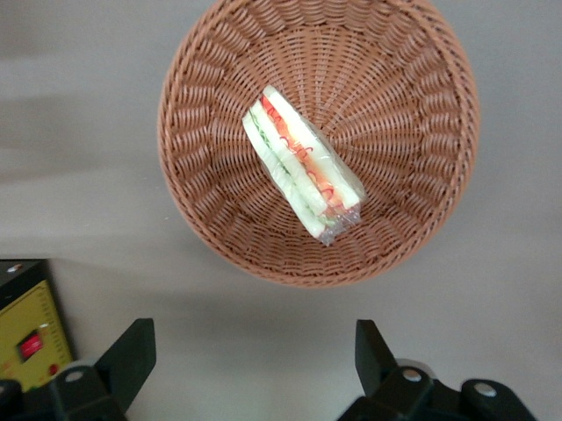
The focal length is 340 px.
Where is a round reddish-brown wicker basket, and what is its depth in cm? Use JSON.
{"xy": [375, 70], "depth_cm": 32.4}
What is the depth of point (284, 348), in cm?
46.0
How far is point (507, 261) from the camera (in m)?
0.396
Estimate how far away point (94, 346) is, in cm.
48.1
